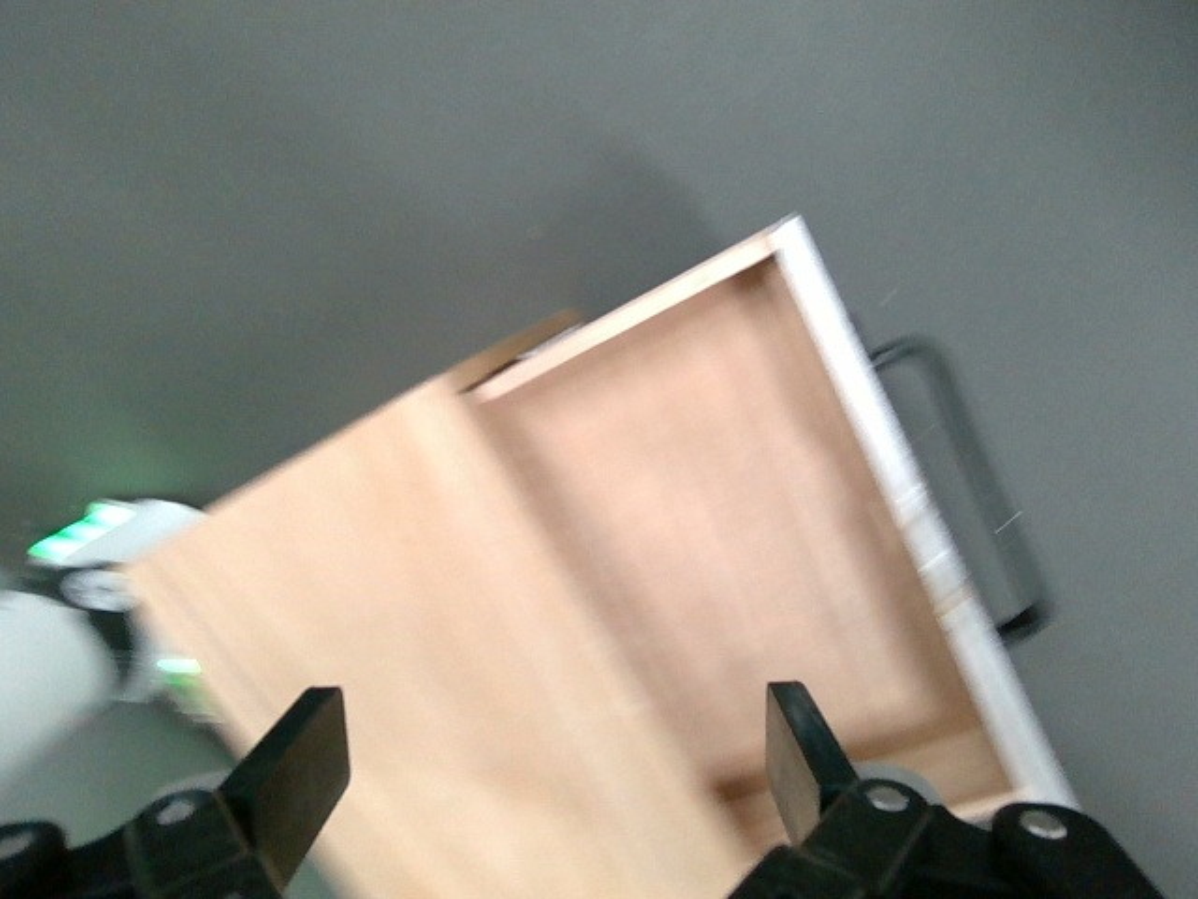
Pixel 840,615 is 13.5 cm above the work surface.
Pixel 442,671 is 20.5 cm above the work surface.
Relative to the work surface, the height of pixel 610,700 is 20.6 cm.
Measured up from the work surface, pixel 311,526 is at 20.6 cm.
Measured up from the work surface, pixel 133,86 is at 0.0 cm.
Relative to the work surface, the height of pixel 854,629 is 13.5 cm.
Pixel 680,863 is 20.7 cm above the work surface.
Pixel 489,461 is 20.8 cm above the work surface.
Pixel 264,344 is 0.0 cm above the work surface.
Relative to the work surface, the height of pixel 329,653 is 20.4 cm.
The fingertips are 36.5 cm off the work surface.
